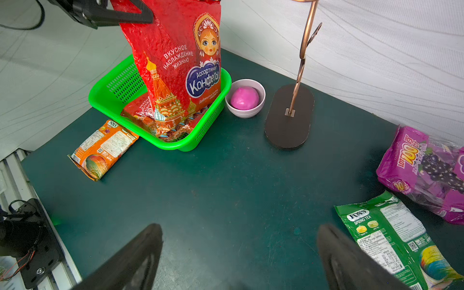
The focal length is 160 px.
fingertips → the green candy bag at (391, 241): 383 mm
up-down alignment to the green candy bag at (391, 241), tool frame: down by 207 mm
